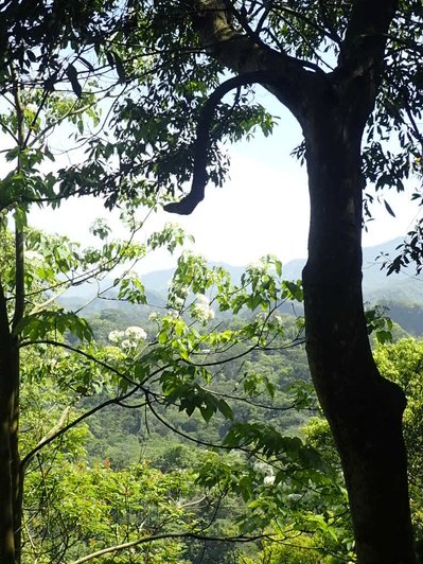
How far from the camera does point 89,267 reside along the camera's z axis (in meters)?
5.08

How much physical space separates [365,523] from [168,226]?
116 inches

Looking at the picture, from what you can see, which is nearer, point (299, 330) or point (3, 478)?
point (3, 478)

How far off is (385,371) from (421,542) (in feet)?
10.0

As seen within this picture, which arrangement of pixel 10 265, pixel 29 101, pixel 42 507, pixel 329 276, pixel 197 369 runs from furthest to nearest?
pixel 42 507 → pixel 10 265 → pixel 29 101 → pixel 197 369 → pixel 329 276

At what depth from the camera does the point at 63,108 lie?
473cm

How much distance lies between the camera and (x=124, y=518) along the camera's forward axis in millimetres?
8848

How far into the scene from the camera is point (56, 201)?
12.3 ft

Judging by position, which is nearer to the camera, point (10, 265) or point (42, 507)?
point (10, 265)

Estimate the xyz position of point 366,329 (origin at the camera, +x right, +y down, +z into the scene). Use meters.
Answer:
(0.69, 0.20, 3.03)

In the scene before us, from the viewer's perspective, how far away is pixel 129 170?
4.85m

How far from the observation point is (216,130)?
5147 millimetres

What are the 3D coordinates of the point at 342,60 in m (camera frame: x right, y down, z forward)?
(0.65, -1.11, 3.23)

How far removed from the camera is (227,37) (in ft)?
11.3

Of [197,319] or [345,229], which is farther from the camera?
[197,319]

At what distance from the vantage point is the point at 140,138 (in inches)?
188

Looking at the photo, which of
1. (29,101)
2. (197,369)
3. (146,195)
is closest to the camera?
(197,369)

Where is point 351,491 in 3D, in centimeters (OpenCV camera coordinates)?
(58, 88, 293)

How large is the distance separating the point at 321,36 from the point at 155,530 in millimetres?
5431

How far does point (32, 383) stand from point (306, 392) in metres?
4.91

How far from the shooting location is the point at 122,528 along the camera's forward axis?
7846mm

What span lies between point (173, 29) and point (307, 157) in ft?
4.85

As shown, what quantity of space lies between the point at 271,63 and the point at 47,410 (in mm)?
7135
